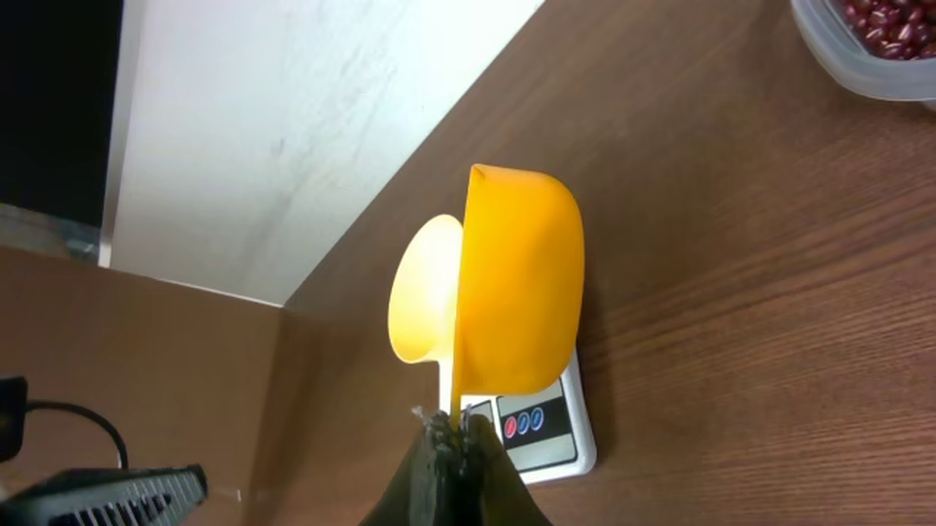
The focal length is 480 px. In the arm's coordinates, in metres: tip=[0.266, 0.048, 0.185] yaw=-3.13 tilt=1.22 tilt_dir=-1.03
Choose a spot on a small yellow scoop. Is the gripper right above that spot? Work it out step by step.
Small yellow scoop: at (486, 297)
Spot straight below the gripper: (852, 488)
Error right in the picture ~ 0.007 m, after correcting for the viewing angle (in raw pixels, the point is left of the landing spot)
Error up in the picture ~ 0.029 m
Picture right, in the arm's axes = (cos(yaw), sin(yaw)) = (cos(-3.13), sin(-3.13)) = (-1.000, -0.012)
Picture up, in the arm's axes = (-sin(yaw), cos(yaw)) = (0.012, -1.000)
Move = error right * picture right + error up * picture up = 0.007 * (-1.000, -0.012) + 0.029 * (0.012, -1.000) = (-0.007, -0.029) m
New position = tip + move = (0.266, 0.048) + (-0.007, -0.029) = (0.259, 0.019) m
Distance to move = sqrt((-0.007)**2 + (-0.029)**2) = 0.030 m
Lined up (within 0.02 m)? 0.030 >= 0.02, so no
